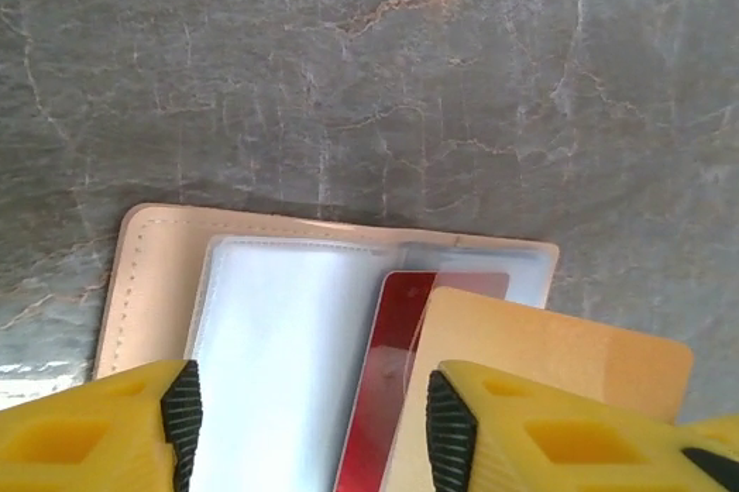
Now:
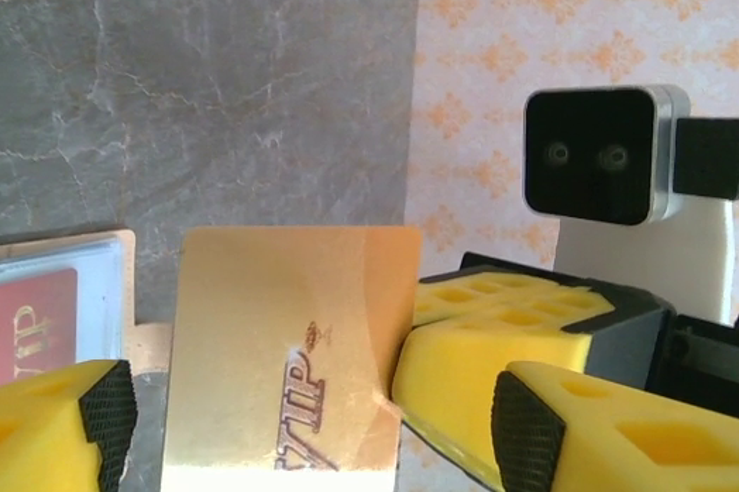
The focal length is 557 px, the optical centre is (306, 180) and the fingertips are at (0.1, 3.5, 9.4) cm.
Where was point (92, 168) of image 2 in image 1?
[536, 171]
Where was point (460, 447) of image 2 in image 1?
out of view
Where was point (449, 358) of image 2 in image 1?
out of view
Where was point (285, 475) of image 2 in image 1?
out of view
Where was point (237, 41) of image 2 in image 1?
[708, 50]
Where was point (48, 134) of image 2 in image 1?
[510, 129]
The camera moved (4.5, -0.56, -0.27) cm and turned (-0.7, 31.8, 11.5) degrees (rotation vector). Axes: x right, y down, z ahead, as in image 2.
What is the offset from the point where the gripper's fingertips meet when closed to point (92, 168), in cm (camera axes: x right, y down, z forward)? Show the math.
In image 1: (536, 171)
Lens distortion: small
Without the rotation = (536, 171) rotated by (0.7, -31.8, -11.5) degrees = (210, 152)
Parallax in x = 210 − 92 = 118 px
Pixels from centre = 210 − 306 = -96 px
Depth = (focal length × move right − pixels from centre × move ahead) ÷ parallax = (557 × 4.5 − (-96) × (-0.27)) ÷ 118 = (2506.5 − 25.92) ÷ 118 = 2480.58 ÷ 118 = 21.0 cm
Right of the camera = (x − centre x) × depth ÷ focal length = (92 − 306) × 21.0 ÷ 557 = -8.1 cm
Down from the camera = (y − centre y) × depth ÷ focal length = (168 − 180) × 21.0 ÷ 557 = -0.5 cm
Offset = (right, down, depth) − fingertips = (-8.1, -0.5, 21.0) − (0.1, 3.5, 9.4) = (-8.2, -4.0, 11.6) cm
Between the fingers? no
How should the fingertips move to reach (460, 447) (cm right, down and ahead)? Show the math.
In image 1: out of view, so can't triangulate
Depth ≈ 11.0 cm
Right of the camera = (x − centre x) × depth ÷ focal length = (460 − 306) × 11.0 ÷ 557 = 3.0 cm
Down from the camera = (y − centre y) × depth ÷ focal length = (447 − 180) × 11.0 ÷ 557 = 5.3 cm
Offset = (right, down, depth) − fingertips = (3.0, 5.3, 11.0) − (0.1, 3.5, 9.4) = (2.9, 1.8, 1.6) cm
Between the fingers? no
